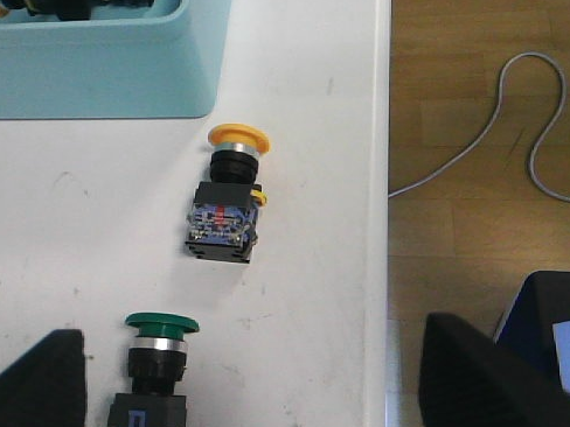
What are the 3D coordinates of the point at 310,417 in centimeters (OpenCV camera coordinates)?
(1.3, 10.3, 30.2)

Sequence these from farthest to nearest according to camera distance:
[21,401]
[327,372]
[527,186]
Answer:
[527,186] > [327,372] > [21,401]

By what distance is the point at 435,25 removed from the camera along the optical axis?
61.51 inches

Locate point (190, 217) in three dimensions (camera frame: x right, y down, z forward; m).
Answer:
(-0.054, 0.002, 0.325)

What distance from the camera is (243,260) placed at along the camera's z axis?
332 millimetres

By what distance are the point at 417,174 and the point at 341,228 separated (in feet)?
3.56

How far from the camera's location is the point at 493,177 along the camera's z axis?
4.436 ft

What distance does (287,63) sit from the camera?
0.38 m

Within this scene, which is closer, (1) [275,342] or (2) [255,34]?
(1) [275,342]

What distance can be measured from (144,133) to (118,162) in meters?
0.03

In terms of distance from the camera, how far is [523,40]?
4.952ft

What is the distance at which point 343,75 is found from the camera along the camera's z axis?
1.231 ft

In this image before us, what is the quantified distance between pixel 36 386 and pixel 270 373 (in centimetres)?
23.6

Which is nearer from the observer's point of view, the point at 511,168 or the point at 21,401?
the point at 21,401

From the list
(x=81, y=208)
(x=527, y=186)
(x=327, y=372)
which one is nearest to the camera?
(x=327, y=372)

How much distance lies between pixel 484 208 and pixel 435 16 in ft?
1.94

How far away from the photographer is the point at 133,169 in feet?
1.21

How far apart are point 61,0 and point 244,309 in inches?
10.34

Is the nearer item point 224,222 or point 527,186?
point 224,222

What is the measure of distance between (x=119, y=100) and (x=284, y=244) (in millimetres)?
145

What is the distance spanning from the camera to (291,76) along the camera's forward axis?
379mm

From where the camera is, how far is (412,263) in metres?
1.28

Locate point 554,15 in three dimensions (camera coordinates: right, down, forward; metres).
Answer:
(0.719, -0.530, 1.529)
